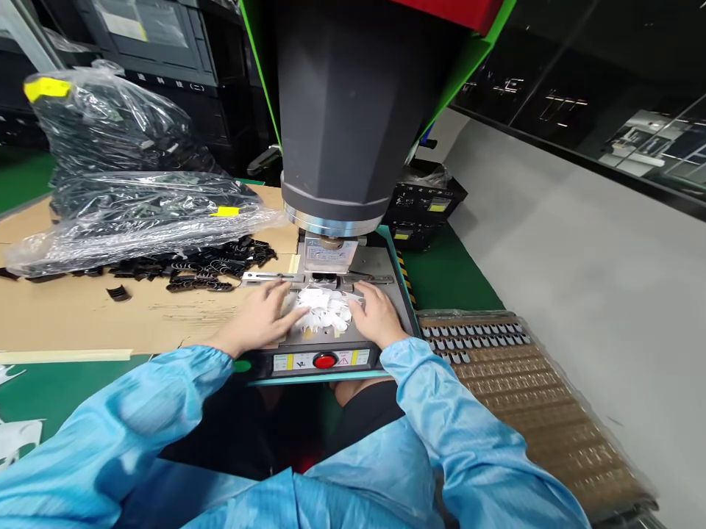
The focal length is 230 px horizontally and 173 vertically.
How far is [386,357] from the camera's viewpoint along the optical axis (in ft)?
1.28

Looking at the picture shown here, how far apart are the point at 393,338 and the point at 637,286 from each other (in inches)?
85.45

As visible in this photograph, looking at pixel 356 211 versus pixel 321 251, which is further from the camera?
pixel 321 251

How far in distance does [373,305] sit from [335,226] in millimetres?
208

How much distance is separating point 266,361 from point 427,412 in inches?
11.21

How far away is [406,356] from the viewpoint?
0.37 m

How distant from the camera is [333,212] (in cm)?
27.7

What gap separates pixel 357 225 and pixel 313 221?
62 millimetres

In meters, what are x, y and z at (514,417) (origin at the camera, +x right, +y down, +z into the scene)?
(0.857, 1.091, 1.190)

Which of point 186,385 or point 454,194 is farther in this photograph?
point 454,194

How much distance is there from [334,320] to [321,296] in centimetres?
7.0

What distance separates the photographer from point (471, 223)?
2.21 m

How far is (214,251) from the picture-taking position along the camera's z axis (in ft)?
1.81

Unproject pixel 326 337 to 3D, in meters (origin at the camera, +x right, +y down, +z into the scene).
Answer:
(-0.050, 0.188, 0.461)

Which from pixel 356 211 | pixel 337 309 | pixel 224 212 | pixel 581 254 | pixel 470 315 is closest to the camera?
pixel 356 211

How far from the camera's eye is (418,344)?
0.39 metres

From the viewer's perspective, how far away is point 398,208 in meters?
1.50

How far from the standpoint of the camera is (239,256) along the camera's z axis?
21.50 inches

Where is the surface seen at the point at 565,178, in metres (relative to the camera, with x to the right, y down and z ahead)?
(1.364, -0.742, 1.381)

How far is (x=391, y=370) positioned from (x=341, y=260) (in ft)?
0.84

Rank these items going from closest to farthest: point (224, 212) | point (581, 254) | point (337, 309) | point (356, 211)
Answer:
point (356, 211) → point (337, 309) → point (224, 212) → point (581, 254)

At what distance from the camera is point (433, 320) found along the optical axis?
32.76 inches
